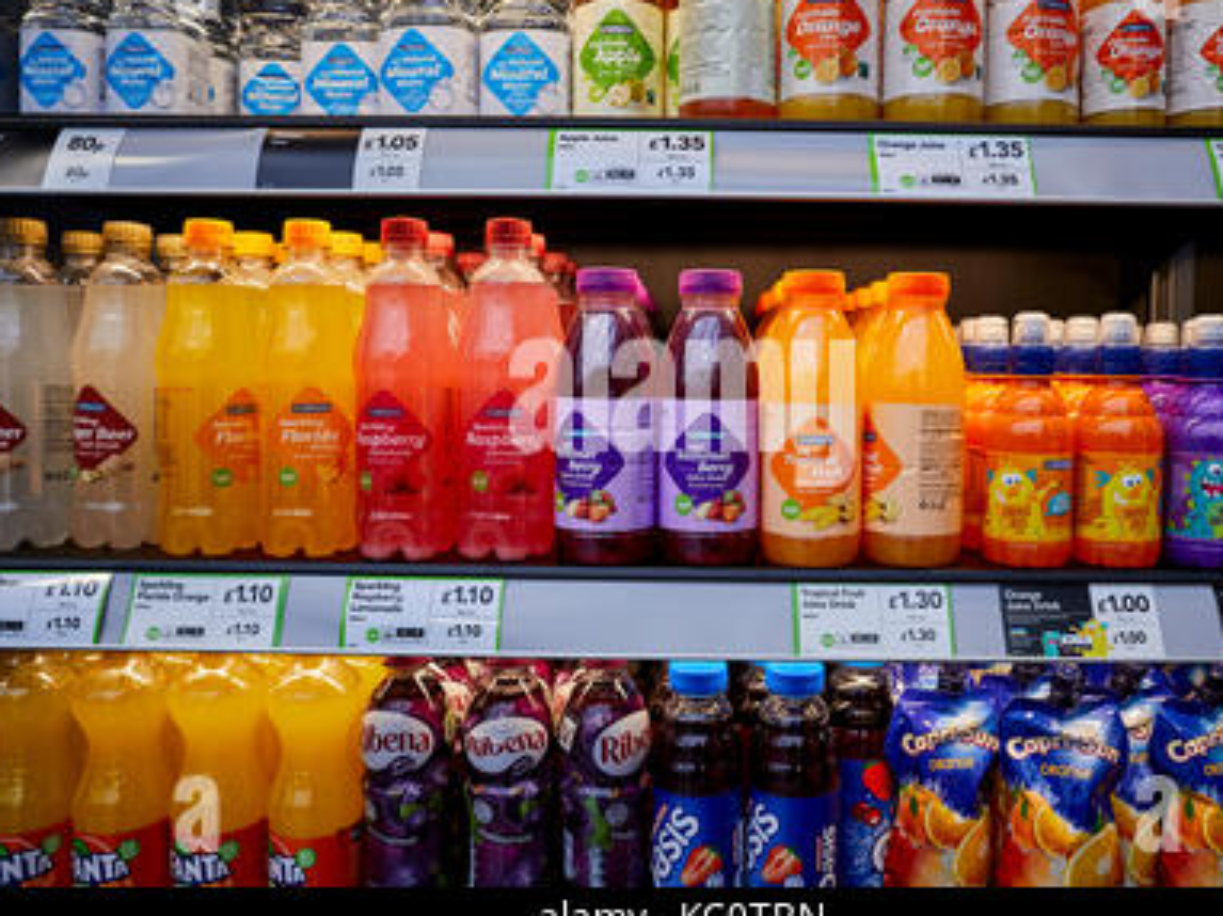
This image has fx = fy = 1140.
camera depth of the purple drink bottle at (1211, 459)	78 centimetres
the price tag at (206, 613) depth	73 centimetres
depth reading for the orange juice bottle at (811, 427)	77 centimetres
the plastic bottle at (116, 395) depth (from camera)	83 centimetres
